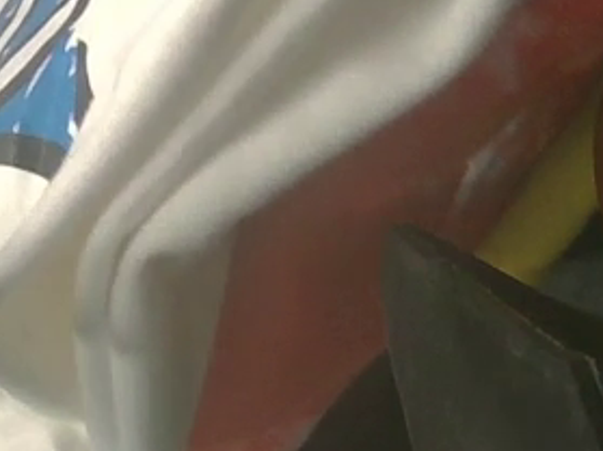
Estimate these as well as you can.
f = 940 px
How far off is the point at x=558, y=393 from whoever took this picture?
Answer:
9.6 centimeters.
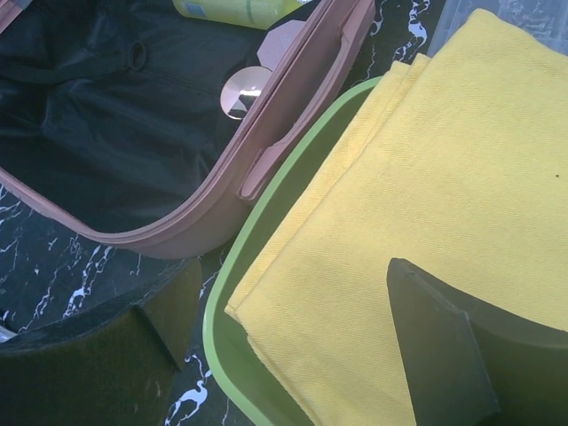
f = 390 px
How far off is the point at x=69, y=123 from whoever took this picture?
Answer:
50.6 centimeters.
